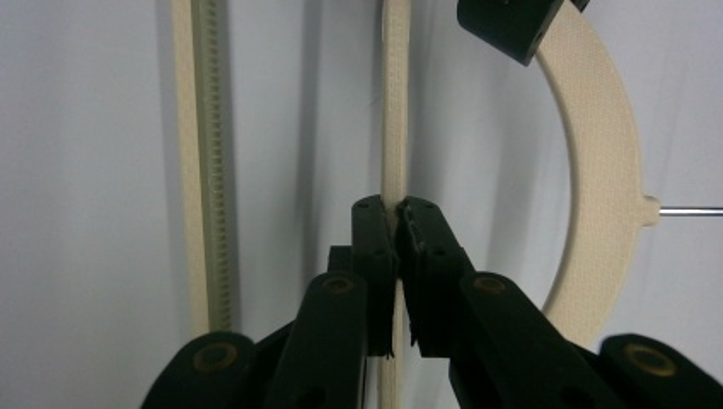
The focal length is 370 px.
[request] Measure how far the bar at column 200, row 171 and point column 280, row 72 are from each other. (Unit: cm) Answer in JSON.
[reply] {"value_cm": 4.4}
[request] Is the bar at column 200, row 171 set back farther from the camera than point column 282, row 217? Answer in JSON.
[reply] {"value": false}
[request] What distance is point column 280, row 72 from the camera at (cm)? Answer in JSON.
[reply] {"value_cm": 11.9}
